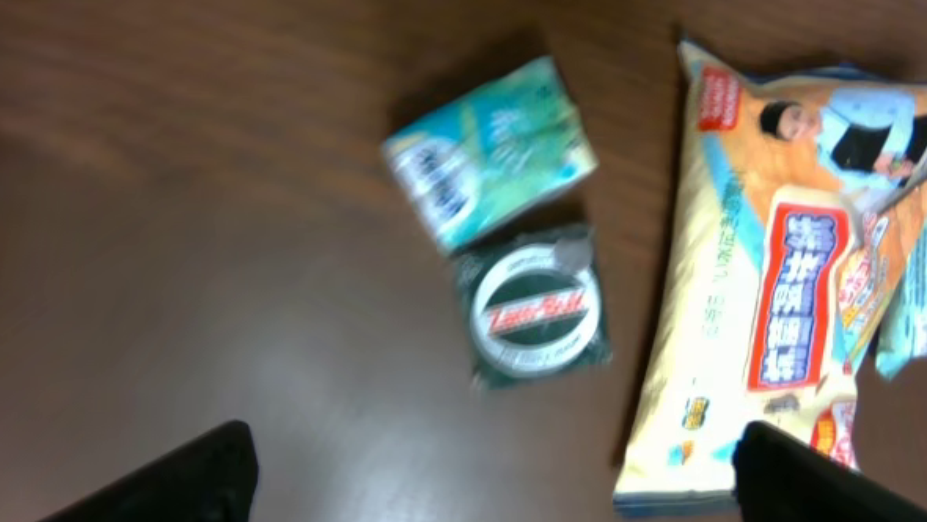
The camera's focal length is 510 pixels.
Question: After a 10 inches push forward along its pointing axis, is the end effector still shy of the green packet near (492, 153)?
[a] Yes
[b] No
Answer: b

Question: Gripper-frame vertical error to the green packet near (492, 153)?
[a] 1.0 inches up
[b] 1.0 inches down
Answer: a

